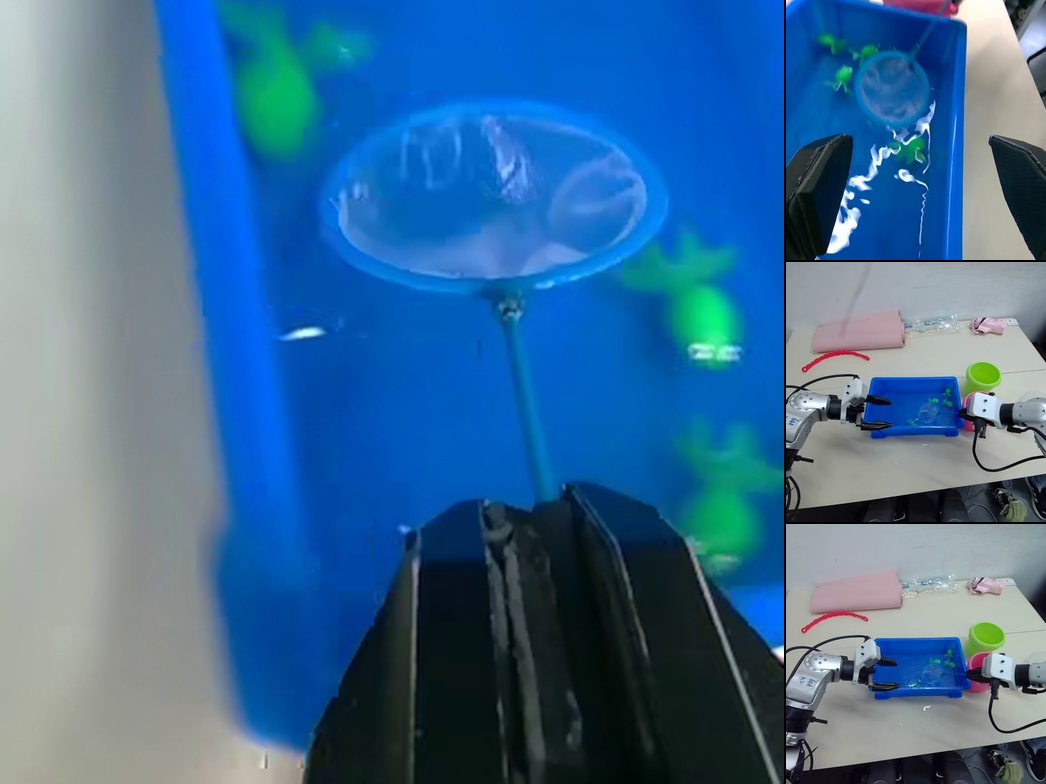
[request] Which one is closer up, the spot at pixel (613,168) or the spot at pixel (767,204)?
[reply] the spot at pixel (613,168)
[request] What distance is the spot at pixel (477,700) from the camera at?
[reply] ~0.059 m
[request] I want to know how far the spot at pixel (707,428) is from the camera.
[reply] ~0.215 m
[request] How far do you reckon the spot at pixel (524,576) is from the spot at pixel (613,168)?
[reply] ~0.148 m
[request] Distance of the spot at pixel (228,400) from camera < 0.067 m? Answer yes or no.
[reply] no
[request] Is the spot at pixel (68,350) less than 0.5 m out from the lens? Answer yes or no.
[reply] yes
